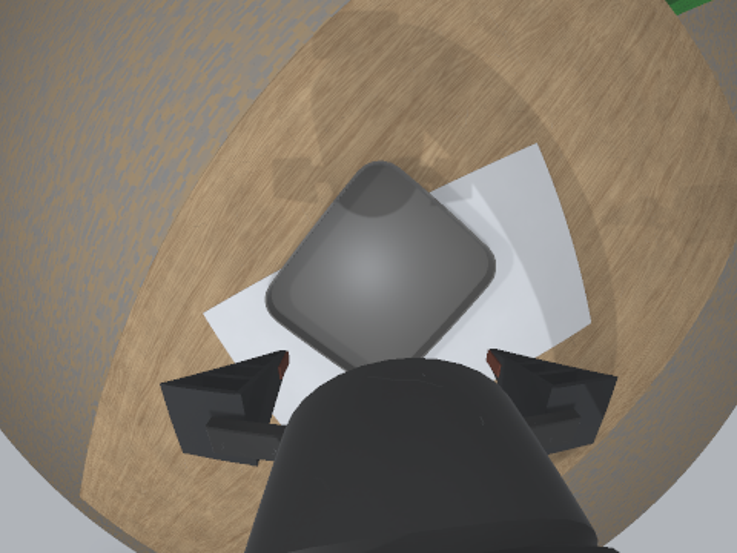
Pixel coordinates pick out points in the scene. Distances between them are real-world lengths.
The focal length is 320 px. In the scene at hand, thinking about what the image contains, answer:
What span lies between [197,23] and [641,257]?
69.59 inches

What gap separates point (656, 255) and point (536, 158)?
0.866ft

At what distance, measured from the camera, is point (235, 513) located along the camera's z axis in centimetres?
46.2

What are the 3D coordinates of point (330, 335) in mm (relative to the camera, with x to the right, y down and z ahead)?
(-43, 67, 364)

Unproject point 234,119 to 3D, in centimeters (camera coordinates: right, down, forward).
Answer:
(-55.5, -65.2, 115.6)

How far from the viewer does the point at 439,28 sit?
28.4 centimetres

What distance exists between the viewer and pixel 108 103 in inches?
42.92

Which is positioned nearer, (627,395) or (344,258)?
(344,258)

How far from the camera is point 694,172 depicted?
31.9 centimetres

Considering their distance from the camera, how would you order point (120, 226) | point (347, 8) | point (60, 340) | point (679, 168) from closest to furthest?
point (347, 8) < point (679, 168) < point (120, 226) < point (60, 340)

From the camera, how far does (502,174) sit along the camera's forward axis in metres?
0.324

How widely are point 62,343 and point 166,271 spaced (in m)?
2.084

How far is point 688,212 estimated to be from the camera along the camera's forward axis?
0.335 m

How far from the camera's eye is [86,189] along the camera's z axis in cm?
119.3

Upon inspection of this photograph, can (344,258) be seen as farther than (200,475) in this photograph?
No

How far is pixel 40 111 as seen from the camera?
104.6 cm

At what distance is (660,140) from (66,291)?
8.016 feet
